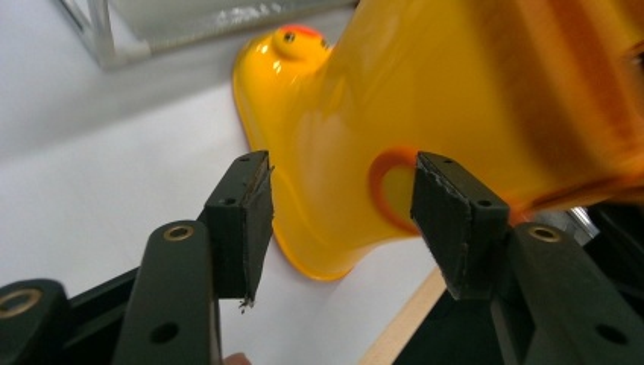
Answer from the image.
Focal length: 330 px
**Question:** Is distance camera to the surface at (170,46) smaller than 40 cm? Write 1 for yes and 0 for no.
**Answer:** 1

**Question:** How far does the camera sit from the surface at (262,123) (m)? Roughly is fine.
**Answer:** 0.24 m

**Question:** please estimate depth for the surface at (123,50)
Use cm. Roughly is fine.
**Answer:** 23 cm

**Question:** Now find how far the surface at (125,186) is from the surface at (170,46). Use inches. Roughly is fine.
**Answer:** 5 in

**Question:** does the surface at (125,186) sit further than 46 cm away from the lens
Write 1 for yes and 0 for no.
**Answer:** 0

